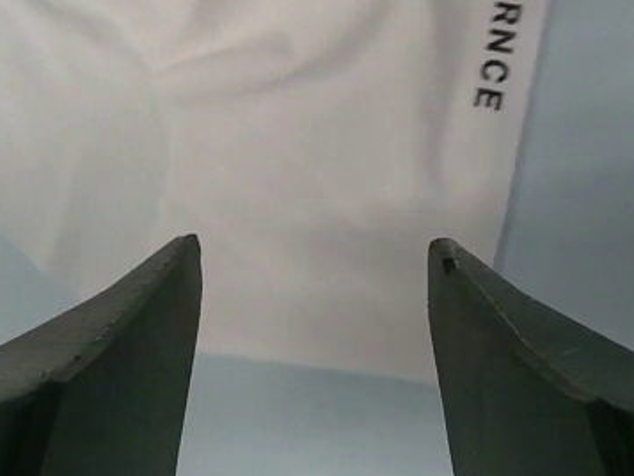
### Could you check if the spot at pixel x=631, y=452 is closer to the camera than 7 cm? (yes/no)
yes

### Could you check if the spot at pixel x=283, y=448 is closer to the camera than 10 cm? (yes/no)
no

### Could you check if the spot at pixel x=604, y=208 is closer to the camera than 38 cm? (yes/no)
yes

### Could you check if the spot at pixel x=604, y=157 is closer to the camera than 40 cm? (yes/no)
yes

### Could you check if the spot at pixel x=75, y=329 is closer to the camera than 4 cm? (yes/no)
no

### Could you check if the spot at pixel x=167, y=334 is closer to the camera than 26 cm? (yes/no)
yes

